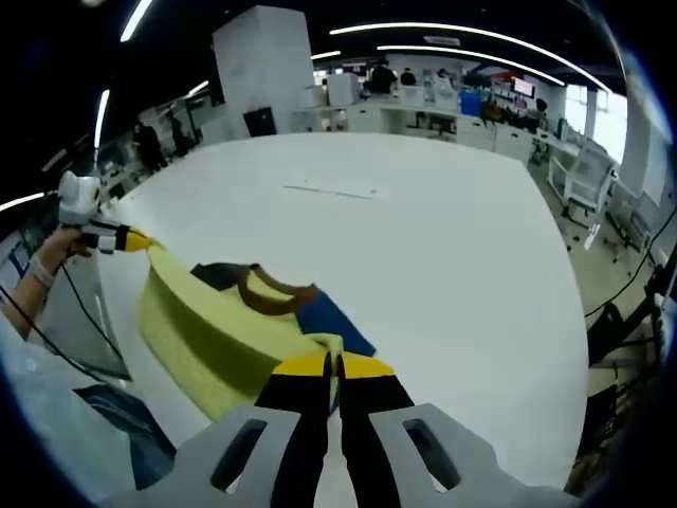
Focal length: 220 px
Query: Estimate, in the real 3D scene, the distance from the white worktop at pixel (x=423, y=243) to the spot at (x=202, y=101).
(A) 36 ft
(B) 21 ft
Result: B
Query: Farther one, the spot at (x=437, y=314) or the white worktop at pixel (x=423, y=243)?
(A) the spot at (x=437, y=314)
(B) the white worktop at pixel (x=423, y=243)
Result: B
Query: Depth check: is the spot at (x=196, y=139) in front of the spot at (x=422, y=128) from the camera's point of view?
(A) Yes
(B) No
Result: B
